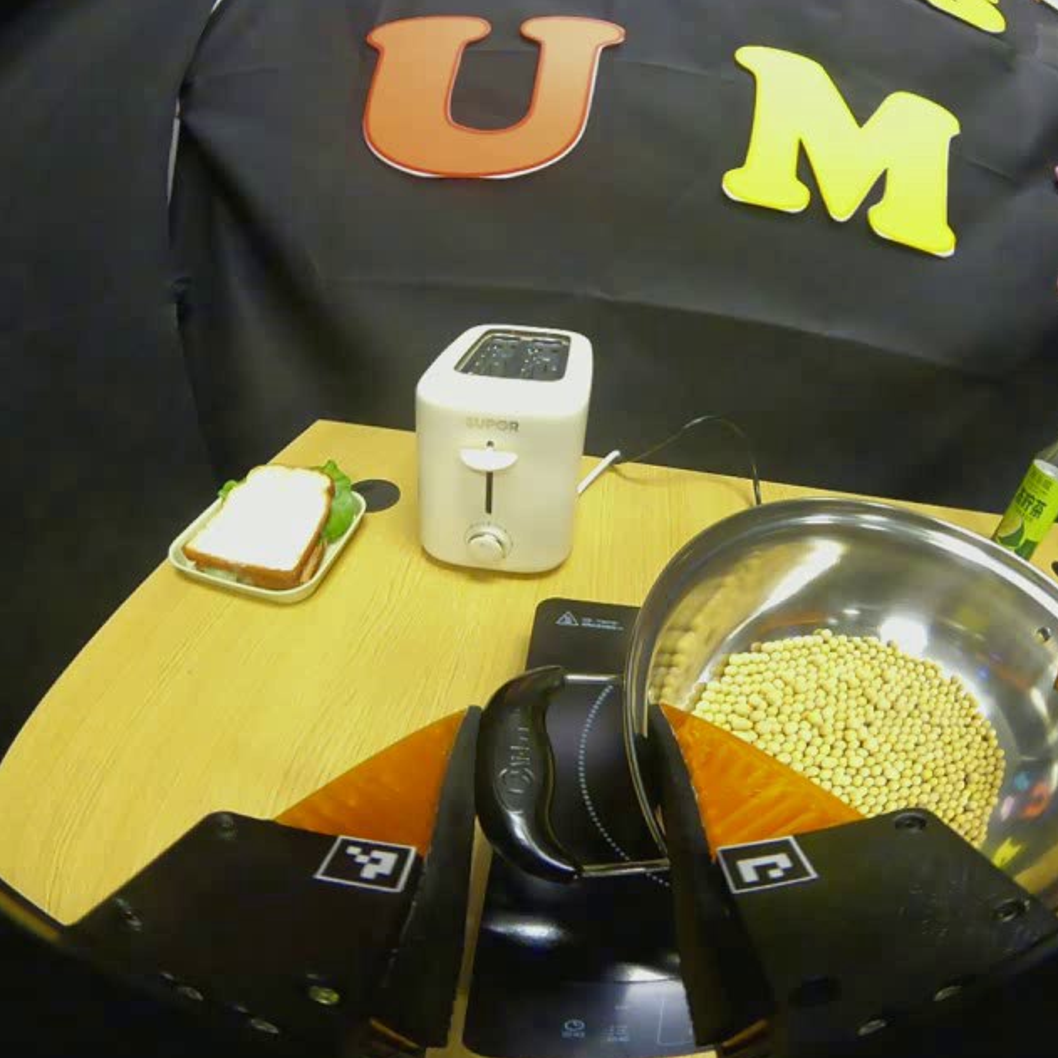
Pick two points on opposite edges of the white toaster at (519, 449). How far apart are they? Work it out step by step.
True size: about 11.1 cm
Opposite edges: (417, 440), (581, 455)
Size in pixels = sqrt((581 - 417)^2 + (455 - 440)^2) = 165 px
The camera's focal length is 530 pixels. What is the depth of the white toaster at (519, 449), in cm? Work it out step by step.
Depth = focal length * true size / size in pixels = 530 * 11.1 / 165 = 35.7 cm
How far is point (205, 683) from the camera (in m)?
0.255
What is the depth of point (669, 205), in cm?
53.8
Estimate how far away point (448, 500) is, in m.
0.366
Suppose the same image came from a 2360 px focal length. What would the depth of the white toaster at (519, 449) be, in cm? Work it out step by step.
Depth = focal length * true size / size in pixels = 2360 * 11.1 / 165 = 158.8 cm
